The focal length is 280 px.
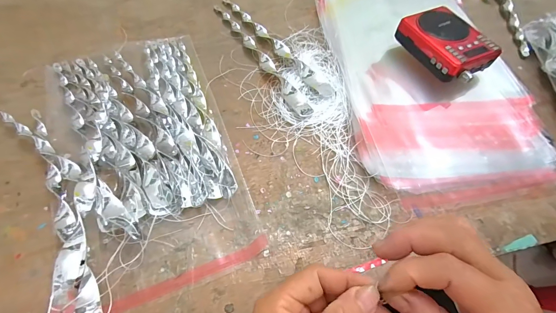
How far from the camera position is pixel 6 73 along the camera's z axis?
1.309 ft

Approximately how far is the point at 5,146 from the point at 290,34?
0.439m

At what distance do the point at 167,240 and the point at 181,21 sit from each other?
0.390m

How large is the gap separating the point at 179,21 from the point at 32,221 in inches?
14.93

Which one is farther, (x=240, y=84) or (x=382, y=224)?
(x=240, y=84)

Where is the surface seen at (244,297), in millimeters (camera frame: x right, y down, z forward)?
(-34, 138, 276)

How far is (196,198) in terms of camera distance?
1.039 ft

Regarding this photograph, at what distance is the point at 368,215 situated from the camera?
1.073 feet

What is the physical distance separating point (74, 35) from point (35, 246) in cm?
35.1

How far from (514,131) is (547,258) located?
1012 mm

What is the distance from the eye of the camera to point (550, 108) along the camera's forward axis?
426mm

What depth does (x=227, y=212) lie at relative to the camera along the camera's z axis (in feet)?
1.037

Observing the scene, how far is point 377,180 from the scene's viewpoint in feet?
1.134

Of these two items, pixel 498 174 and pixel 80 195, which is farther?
pixel 498 174

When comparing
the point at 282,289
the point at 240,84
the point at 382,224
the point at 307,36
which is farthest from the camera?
the point at 307,36

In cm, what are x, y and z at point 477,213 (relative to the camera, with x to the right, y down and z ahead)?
(22.8, 6.6, 33.6)

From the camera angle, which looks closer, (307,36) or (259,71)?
(259,71)

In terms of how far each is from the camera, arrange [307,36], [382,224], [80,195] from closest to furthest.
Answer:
[80,195], [382,224], [307,36]

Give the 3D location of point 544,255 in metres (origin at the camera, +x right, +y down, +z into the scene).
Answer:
(0.947, 0.353, 1.049)

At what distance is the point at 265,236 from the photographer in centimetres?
30.8

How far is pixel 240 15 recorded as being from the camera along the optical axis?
0.504 meters

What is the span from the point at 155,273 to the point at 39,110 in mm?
271

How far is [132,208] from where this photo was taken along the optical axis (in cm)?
30.3
